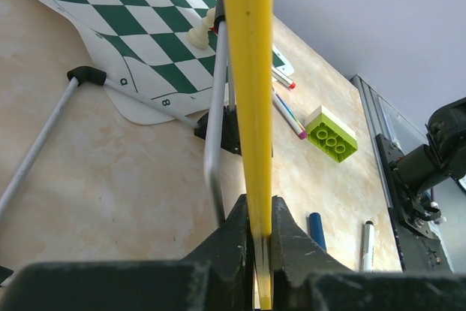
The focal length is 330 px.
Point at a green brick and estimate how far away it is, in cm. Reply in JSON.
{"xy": [332, 137], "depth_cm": 40.3}
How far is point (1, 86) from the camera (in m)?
0.189
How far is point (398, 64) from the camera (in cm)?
71.8
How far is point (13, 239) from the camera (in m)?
0.152
